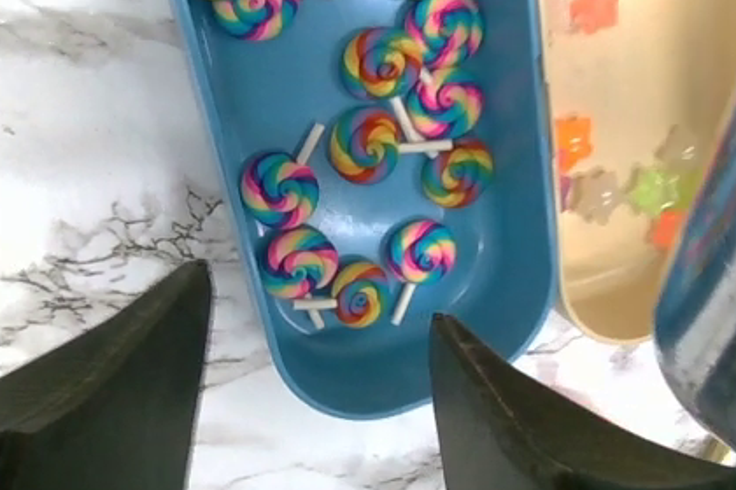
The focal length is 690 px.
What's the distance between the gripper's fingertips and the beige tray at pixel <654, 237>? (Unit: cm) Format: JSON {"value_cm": 19.8}
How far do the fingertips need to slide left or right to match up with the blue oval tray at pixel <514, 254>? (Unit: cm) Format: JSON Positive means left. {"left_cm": -7.0}
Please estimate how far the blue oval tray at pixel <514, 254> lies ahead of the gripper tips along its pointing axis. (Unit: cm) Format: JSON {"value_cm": 7.9}
